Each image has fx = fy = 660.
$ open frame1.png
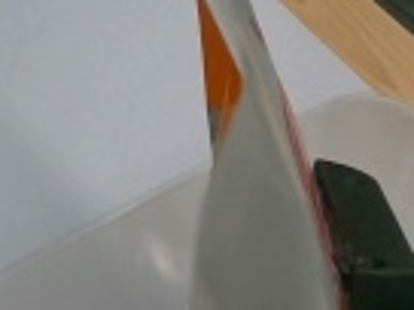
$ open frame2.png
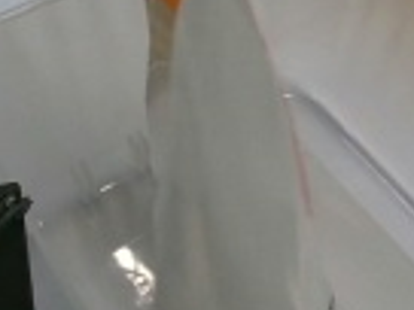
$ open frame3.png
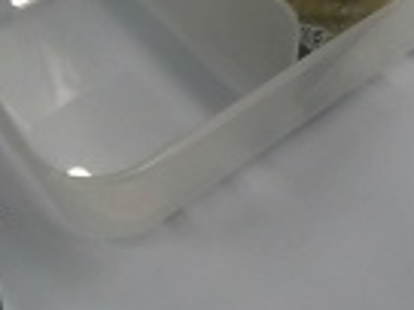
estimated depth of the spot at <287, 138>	25 centimetres.
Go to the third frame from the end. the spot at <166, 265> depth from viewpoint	25 centimetres.
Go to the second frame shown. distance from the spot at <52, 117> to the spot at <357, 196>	12 centimetres.
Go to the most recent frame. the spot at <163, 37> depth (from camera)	28 centimetres.
